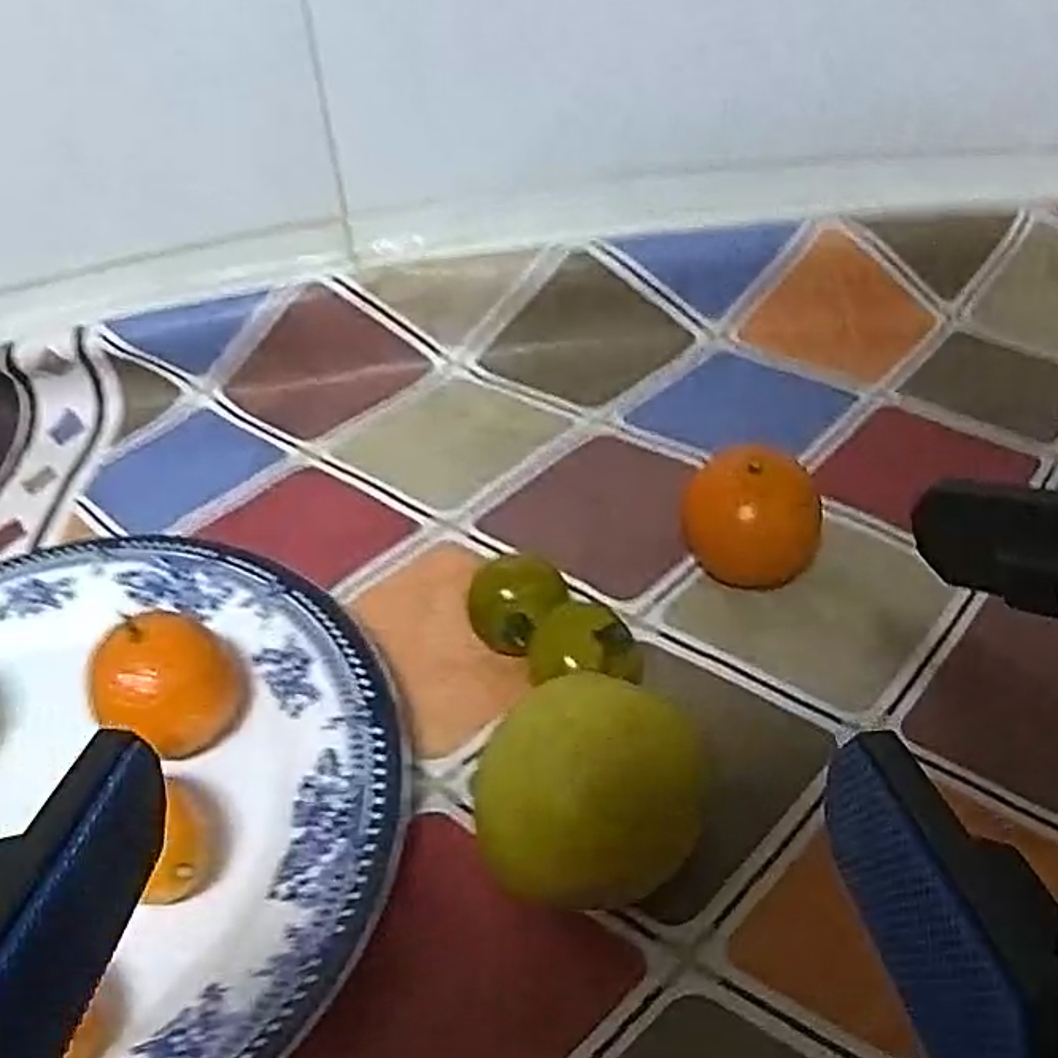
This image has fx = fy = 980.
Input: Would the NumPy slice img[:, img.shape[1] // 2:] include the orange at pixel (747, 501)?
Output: Yes.
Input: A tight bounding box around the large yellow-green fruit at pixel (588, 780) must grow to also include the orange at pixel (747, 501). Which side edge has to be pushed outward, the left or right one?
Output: Right.
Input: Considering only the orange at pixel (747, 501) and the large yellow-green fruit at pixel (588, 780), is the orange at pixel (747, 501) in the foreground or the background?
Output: The background.
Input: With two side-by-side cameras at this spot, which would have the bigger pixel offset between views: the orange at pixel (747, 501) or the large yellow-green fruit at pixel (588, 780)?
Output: The large yellow-green fruit.
